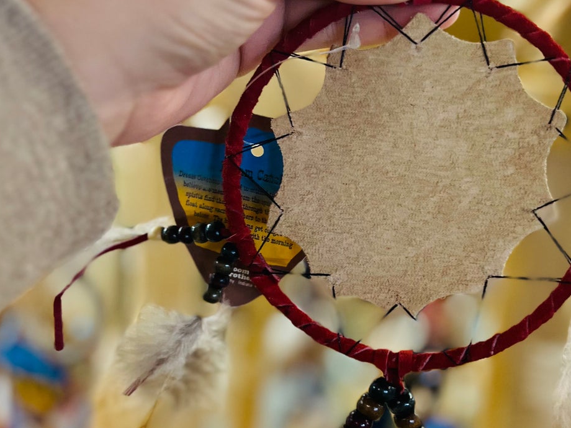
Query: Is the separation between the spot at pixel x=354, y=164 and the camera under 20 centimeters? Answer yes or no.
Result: No.
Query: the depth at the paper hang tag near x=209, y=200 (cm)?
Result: 29.9
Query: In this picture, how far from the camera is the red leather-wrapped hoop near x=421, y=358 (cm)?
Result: 28.5
